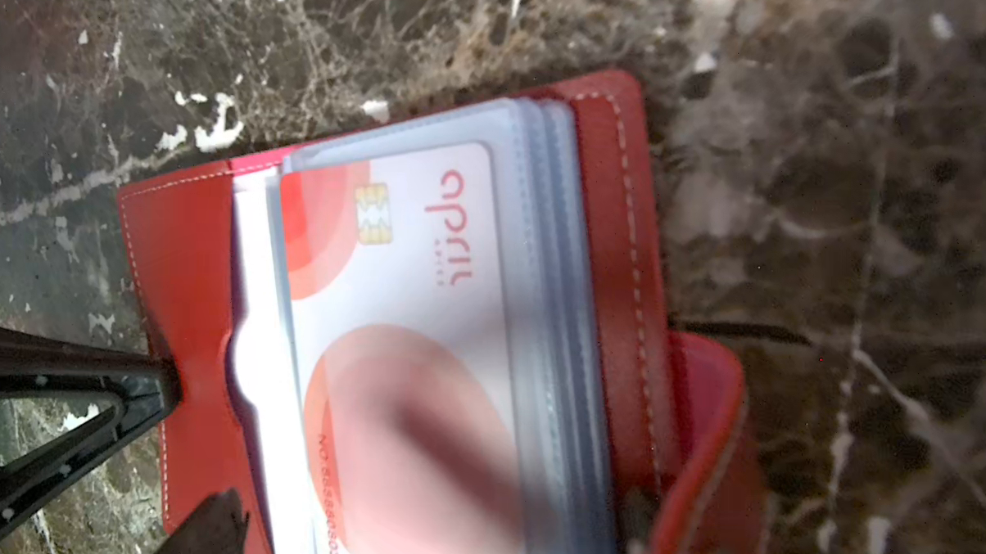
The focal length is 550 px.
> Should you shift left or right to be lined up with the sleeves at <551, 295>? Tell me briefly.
Looks like right.
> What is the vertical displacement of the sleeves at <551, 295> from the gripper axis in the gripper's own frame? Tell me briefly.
0.037 m up.
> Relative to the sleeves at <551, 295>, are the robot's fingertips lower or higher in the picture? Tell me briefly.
The robot's fingertips are lower in the picture.
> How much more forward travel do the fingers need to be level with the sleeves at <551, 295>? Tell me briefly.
About 0.010 m, forward only.
